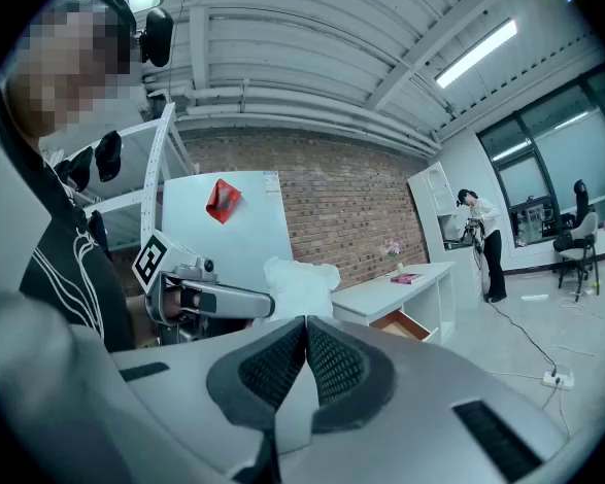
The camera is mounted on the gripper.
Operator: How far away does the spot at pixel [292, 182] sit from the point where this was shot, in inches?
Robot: Roughly 58.2 inches.
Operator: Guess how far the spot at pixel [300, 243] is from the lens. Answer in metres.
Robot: Roughly 1.406 metres.
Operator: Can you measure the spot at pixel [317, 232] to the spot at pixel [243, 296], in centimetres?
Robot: Roughly 134.1 centimetres.
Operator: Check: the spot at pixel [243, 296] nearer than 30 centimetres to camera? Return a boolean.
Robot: True
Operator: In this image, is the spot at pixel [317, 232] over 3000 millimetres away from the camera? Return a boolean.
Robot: False
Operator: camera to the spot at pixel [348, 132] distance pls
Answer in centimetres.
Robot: Roughly 183.6 centimetres.
